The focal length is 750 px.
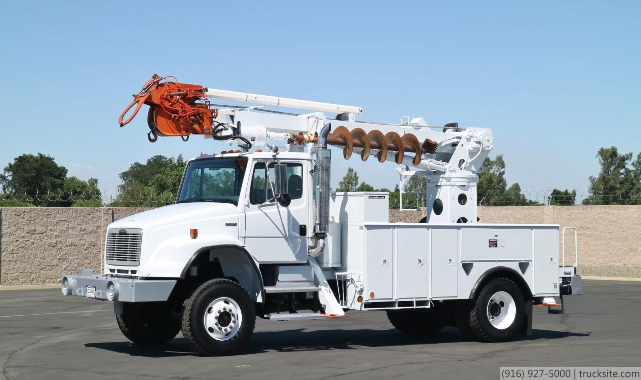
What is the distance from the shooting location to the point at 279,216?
11781 millimetres

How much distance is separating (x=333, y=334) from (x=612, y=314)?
708cm

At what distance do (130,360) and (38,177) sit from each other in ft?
215

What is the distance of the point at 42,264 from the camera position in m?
24.3

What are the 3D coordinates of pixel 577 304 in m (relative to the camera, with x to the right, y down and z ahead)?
(6.76, 3.01, 19.78)

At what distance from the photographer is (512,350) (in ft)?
38.2

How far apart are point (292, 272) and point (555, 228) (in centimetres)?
517

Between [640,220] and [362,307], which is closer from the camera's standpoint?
[362,307]

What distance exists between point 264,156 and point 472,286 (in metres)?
4.17

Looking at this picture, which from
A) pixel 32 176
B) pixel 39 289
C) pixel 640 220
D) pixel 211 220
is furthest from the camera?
pixel 32 176

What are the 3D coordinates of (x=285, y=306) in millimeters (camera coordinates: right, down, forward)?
(-565, 1865, 12016)

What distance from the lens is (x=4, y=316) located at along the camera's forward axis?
52.9ft

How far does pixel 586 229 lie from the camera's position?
34.6m

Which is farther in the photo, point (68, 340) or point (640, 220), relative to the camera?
point (640, 220)

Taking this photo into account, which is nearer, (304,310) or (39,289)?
(304,310)

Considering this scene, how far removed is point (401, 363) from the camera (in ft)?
33.6

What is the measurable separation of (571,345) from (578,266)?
78.6ft

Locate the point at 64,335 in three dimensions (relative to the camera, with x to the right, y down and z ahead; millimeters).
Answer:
(-4588, 2608, 13469)

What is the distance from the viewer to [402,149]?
1412cm

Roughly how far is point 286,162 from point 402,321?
13.7ft

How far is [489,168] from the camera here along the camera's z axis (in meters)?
72.7

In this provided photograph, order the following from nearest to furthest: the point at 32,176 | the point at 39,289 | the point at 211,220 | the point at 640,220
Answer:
the point at 211,220, the point at 39,289, the point at 640,220, the point at 32,176

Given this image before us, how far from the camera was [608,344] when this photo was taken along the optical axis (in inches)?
476
